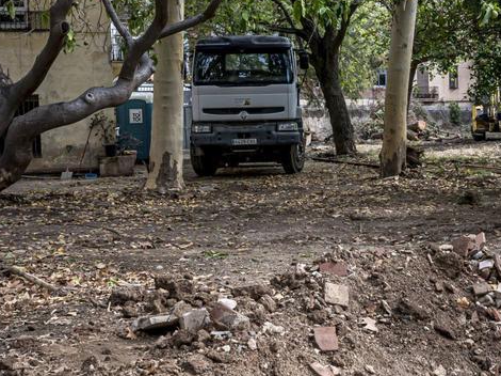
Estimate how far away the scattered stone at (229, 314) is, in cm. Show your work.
Edge pixels: (209, 317), (248, 317)
Actual size ≈ 22.2 cm
Size in pixels = 248 - 209 = 39 px
Focal length ≈ 890 px
Depth = focal length · actual size / size in pixels = 890 · 22.2 / 39 = 506.6 cm
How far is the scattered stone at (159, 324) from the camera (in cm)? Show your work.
Edge pixels: (133, 325), (179, 321)
Actual size ≈ 29.0 cm
Size in pixels = √((179 - 133)² + (325 - 321)²) = 46 px
Depth = focal length · actual size / size in pixels = 890 · 29.0 / 46 = 561.1 cm
